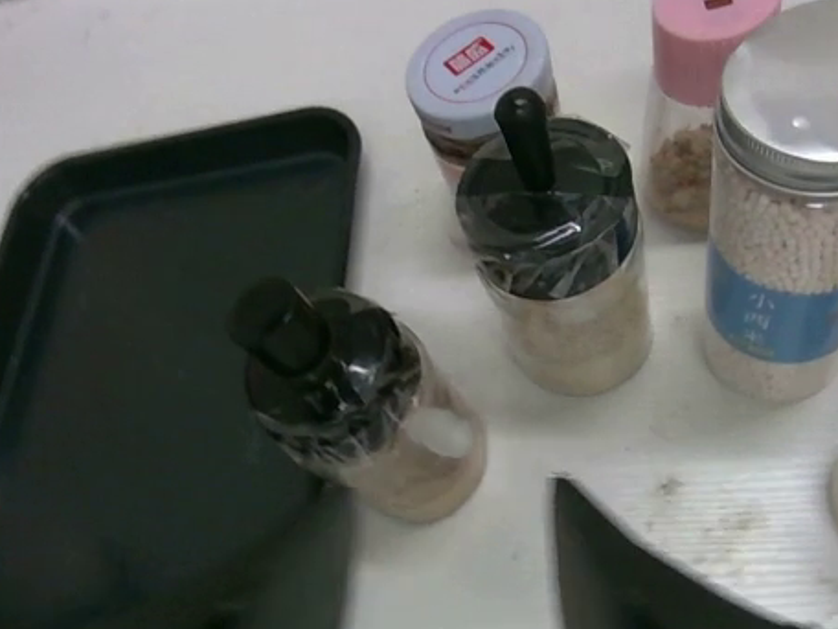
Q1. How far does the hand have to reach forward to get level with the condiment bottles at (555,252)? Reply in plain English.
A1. Only counting the approach direction, the condiment bottles at (555,252) is forward of the fingertip plane by 0.108 m.

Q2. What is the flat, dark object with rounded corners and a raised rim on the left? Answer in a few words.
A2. A black tray

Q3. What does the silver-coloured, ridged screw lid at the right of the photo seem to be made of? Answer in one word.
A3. Metal

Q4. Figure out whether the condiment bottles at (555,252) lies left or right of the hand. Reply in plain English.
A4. Horizontally, the condiment bottles at (555,252) is offset from the gripper to the right.

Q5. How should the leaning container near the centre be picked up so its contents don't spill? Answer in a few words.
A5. Grip its body, keep it upright

